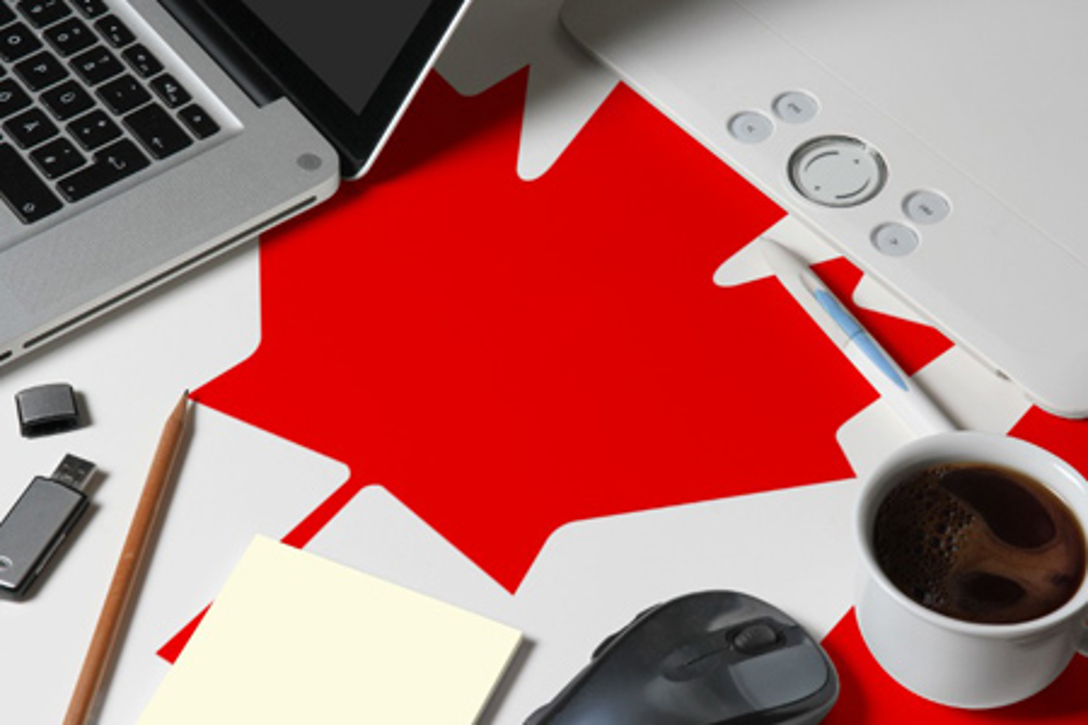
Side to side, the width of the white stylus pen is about 1 centimetre.
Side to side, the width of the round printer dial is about 4 centimetres.
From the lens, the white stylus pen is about 94 centimetres away.
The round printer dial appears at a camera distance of 99 centimetres.
